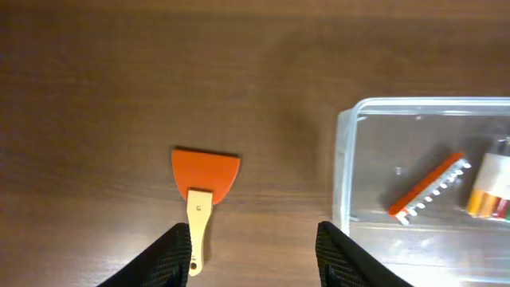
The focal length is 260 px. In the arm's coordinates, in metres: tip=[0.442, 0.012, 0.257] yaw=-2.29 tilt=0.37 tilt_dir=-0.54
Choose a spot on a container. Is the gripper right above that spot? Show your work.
Container: at (401, 132)
Spot straight below the gripper: (268, 151)
Error right in the picture ≈ 0.180 m
Error up in the picture ≈ 0.028 m
Picture right, in the arm's axes = (cos(yaw), sin(yaw)) = (cos(-2.29), sin(-2.29)) = (-0.659, -0.752)
Picture up, in the arm's axes = (-sin(yaw), cos(yaw)) = (0.752, -0.659)
Move = error right * picture right + error up * picture up = 0.180 * (-0.659, -0.752) + 0.028 * (0.752, -0.659) = (-0.098, -0.154) m
Target = tip + move = (0.442, 0.012) + (-0.098, -0.154) = (0.344, -0.142) m
Distance to move = sqrt((-0.098)^2 + (-0.154)^2) = 0.183 m
Lined up (within 0.02 m)? 0.183 >= 0.02, so no
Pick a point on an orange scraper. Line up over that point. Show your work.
Orange scraper: at (205, 171)
Spot straight below the gripper: (268, 151)
Error right in the picture ≈ -0.088 m
Error up in the picture ≈ -0.028 m
Picture right, in the arm's axes = (cos(yaw), sin(yaw)) = (cos(-2.29), sin(-2.29)) = (-0.659, -0.752)
Picture up, in the arm's axes = (-sin(yaw), cos(yaw)) = (0.752, -0.659)
Move = error right * picture right + error up * picture up = -0.088 * (-0.659, -0.752) + (-0.028) * (0.752, -0.659) = (0.037, 0.085) m
Target = tip + move = (0.442, 0.012) + (0.037, 0.085) = (0.479, 0.097) m
Distance to move = sqrt(0.037^2 + 0.085^2) = 0.093 m
Lined up already (within 0.02 m)? 0.093 >= 0.02, so no
